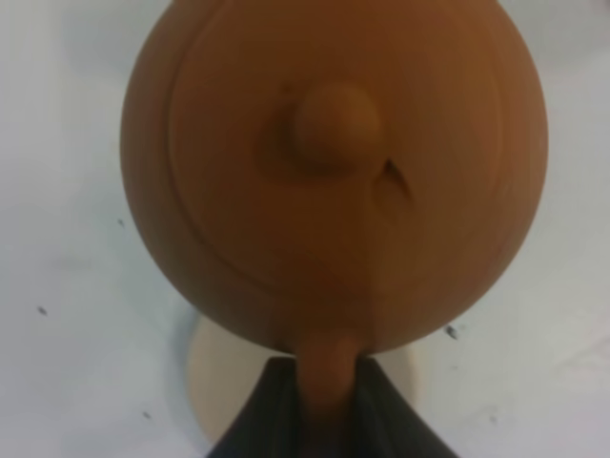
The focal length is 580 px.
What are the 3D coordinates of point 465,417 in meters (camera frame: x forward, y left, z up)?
(0.266, -0.073, -0.087)

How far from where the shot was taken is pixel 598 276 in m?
0.242

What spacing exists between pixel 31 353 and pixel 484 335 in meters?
0.240

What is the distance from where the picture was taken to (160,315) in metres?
0.300

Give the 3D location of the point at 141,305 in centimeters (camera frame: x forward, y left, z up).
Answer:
(30.2, 8.4, -4.2)

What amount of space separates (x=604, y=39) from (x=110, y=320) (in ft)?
0.866

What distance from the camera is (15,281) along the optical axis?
1.029 feet

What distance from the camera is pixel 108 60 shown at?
0.920 ft

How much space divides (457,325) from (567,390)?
5.3 cm

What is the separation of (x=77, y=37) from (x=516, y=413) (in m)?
0.265

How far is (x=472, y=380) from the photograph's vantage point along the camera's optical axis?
26.3cm

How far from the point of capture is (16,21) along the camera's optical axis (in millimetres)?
281

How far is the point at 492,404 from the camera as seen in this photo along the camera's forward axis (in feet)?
0.860

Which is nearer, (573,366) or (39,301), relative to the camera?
(573,366)

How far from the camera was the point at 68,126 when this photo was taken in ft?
0.937

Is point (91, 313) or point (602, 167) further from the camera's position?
point (91, 313)

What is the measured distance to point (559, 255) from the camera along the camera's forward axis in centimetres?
24.5

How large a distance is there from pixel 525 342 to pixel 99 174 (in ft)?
0.716

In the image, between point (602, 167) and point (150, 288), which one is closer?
point (602, 167)

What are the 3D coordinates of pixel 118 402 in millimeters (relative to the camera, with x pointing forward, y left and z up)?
(314, 100, -95)
